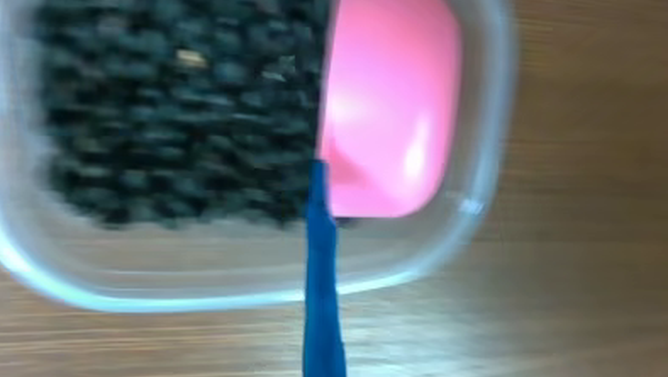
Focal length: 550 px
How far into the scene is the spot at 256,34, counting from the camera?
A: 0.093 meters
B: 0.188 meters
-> B
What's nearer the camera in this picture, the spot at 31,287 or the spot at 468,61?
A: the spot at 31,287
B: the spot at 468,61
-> A
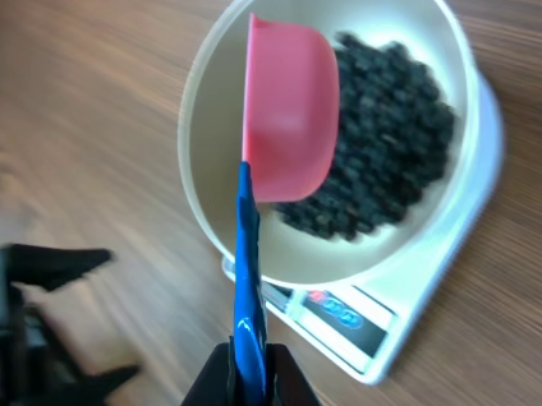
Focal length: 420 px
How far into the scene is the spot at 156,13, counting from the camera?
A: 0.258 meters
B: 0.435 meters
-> B
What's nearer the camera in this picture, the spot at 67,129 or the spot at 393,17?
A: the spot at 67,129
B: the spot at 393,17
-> B
